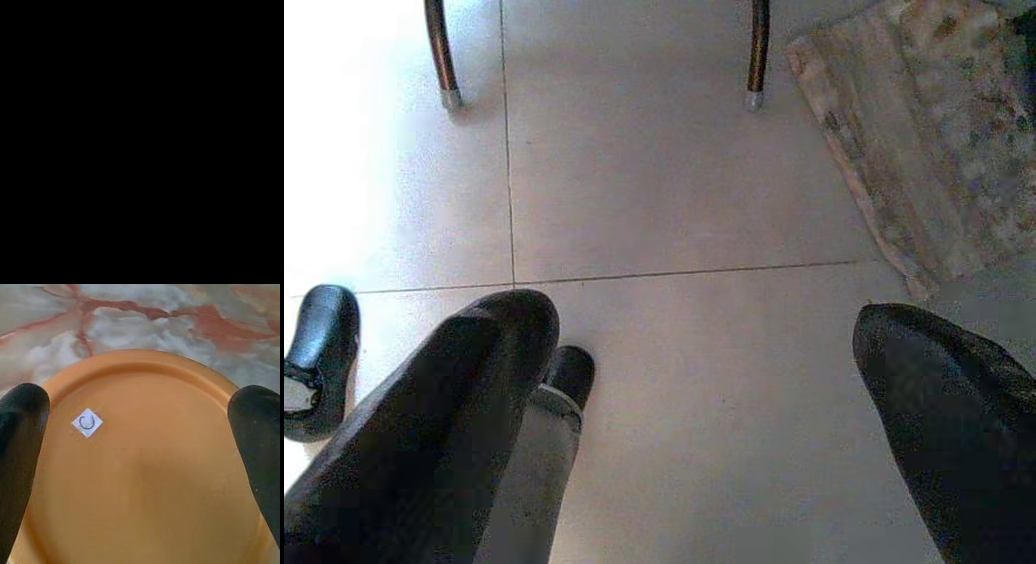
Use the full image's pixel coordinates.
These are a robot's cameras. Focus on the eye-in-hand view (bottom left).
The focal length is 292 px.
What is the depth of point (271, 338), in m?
0.25
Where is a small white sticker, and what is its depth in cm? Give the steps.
Location: (87, 423)
Endpoints: (79, 414), (96, 430)
Apparent size = sqrt((96 - 79)^2 + (430 - 414)^2) = 23 px
Real size: about 1.2 cm
Depth = focal length * real size / apparent size = 292 * 1.2 / 23 = 15.2 cm
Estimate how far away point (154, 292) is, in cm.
27.7
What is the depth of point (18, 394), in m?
0.09
